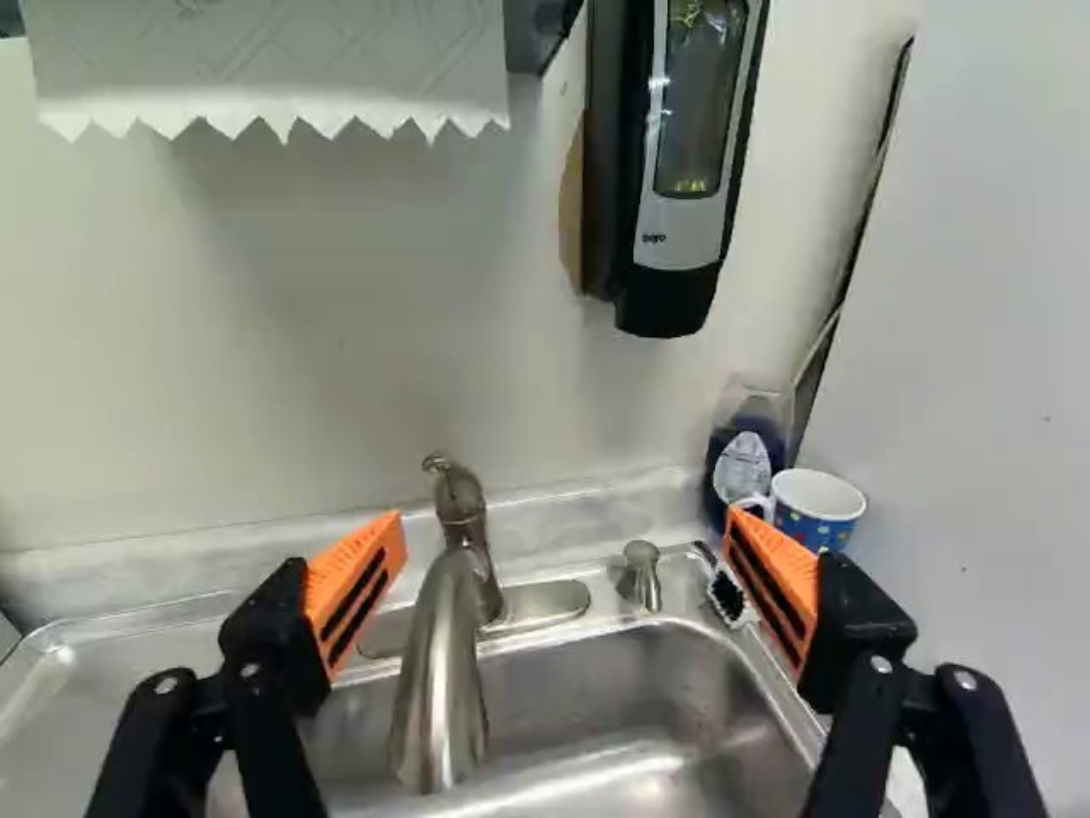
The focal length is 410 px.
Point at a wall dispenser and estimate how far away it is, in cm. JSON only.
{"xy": [671, 63], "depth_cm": 27.8}
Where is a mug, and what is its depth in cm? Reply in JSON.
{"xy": [814, 506], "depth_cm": 43.5}
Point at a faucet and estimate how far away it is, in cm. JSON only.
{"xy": [440, 720], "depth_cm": 20.5}
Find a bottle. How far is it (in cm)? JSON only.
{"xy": [751, 425], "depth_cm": 48.4}
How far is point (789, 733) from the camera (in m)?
0.366
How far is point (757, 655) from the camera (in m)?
0.428
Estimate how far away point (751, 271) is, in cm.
46.3
